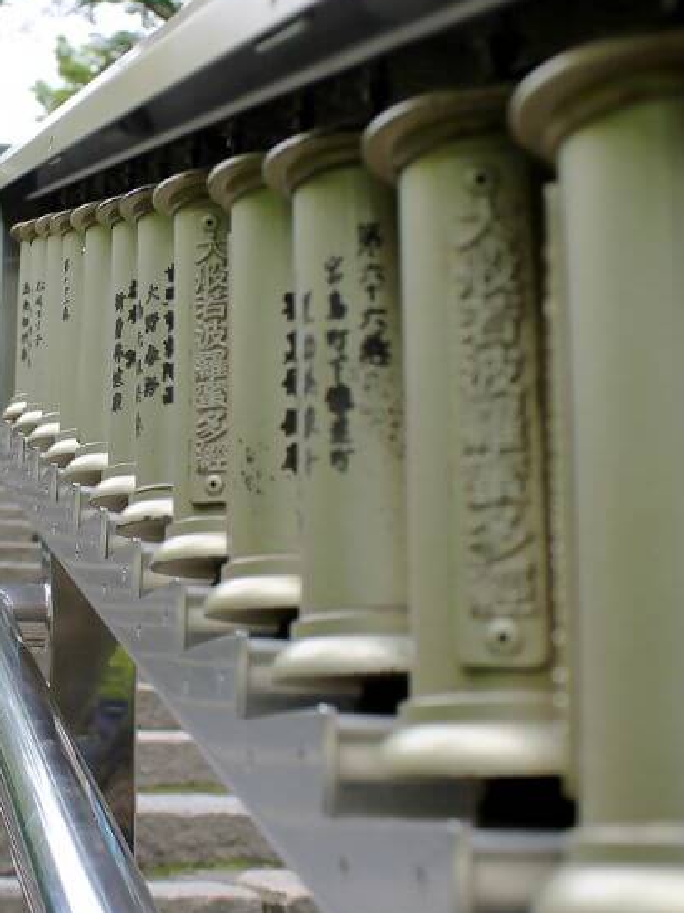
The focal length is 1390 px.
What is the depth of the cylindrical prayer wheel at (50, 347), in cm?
158.2
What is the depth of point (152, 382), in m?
1.146
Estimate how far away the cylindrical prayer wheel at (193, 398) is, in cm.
103.3
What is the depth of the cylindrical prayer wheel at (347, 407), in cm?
75.5
